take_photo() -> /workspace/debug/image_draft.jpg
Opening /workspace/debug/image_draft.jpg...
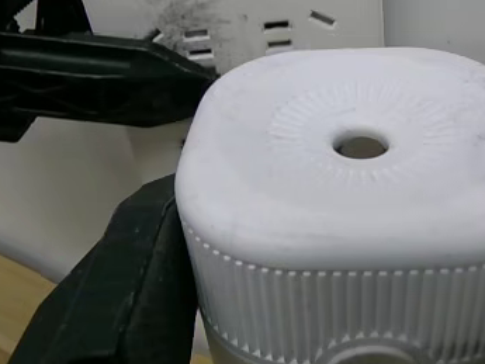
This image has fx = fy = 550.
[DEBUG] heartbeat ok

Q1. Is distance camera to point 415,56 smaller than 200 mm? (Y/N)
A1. Y

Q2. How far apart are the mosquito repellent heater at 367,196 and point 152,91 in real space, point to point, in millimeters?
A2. 110 mm

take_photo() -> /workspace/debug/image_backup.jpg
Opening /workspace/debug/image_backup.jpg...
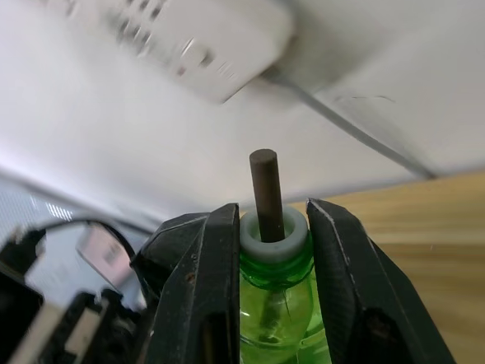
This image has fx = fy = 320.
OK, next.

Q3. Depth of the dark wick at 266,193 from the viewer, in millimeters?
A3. 87 mm

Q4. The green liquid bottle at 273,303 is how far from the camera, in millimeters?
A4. 95 mm

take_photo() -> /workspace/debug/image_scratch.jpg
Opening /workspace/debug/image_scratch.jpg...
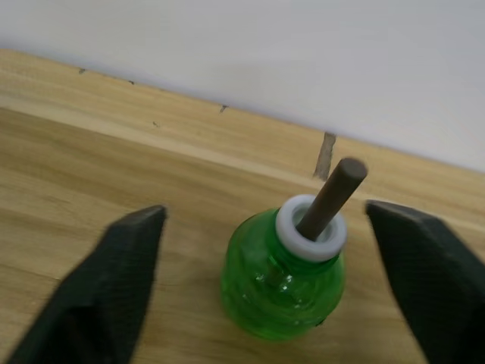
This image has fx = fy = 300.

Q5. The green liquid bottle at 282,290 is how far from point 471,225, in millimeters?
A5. 148 mm

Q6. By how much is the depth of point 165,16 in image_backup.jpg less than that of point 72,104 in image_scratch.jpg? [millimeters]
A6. 29 mm

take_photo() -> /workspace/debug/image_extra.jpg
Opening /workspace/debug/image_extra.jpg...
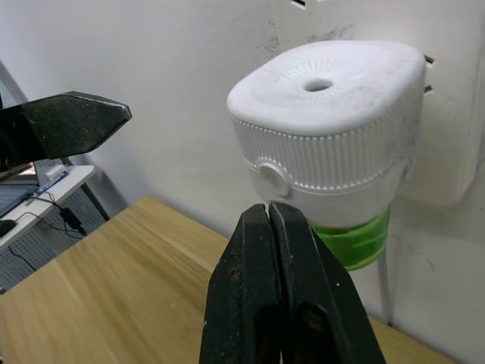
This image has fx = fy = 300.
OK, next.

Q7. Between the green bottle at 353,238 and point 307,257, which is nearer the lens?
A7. point 307,257

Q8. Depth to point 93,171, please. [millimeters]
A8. 902 mm

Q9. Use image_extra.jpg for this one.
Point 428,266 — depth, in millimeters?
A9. 204 mm

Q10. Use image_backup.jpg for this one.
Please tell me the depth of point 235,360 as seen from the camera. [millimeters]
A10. 66 mm

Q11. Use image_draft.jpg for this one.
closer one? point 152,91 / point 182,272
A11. point 182,272

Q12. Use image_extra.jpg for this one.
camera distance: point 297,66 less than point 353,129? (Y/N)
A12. N

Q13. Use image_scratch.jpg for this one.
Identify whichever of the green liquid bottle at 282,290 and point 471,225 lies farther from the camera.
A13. point 471,225

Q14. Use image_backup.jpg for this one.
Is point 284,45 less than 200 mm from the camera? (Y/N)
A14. Y

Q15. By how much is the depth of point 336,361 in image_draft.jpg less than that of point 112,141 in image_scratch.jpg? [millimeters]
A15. 101 mm

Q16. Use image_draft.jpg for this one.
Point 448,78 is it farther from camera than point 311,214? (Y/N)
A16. Y

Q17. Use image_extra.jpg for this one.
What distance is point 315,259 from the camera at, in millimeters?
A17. 67 mm

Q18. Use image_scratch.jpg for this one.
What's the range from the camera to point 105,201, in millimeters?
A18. 151 mm

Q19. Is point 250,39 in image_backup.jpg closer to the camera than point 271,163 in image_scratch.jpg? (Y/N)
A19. Y

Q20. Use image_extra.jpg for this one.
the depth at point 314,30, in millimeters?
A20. 132 mm

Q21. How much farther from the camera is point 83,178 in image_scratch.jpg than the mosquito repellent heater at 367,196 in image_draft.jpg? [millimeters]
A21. 88 mm

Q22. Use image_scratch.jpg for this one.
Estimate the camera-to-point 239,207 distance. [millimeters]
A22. 159 mm

